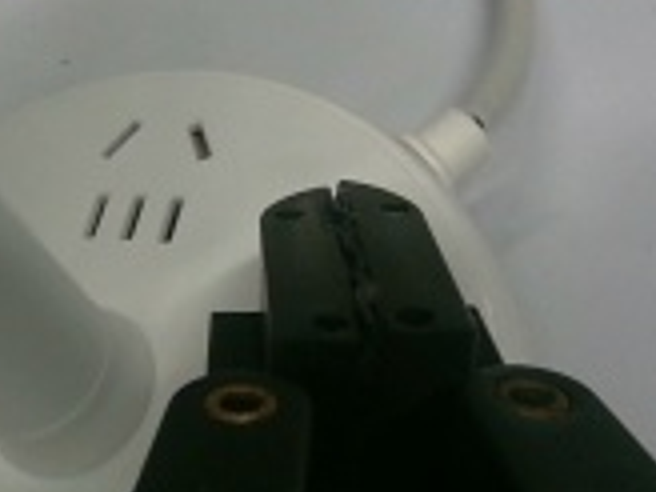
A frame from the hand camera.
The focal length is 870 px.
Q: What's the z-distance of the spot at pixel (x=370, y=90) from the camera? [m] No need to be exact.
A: 0.17
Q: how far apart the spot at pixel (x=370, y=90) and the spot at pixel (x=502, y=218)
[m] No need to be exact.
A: 0.04
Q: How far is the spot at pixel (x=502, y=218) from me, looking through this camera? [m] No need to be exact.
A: 0.15
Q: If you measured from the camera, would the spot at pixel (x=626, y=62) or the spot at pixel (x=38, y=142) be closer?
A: spot at pixel (x=38, y=142)
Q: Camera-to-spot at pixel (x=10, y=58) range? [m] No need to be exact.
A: 0.19
